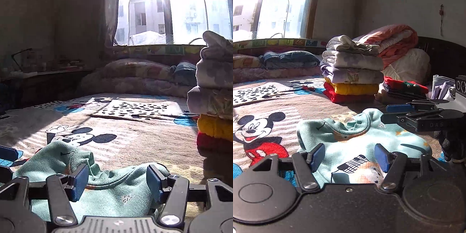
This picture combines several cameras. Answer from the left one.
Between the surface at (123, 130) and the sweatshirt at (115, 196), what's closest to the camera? the sweatshirt at (115, 196)
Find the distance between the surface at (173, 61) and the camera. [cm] approximately 152 cm
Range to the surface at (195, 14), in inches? approximately 55 in
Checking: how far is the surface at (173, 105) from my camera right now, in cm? approximately 86 cm
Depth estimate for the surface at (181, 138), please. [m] approximately 0.44 m
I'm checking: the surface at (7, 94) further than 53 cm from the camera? yes
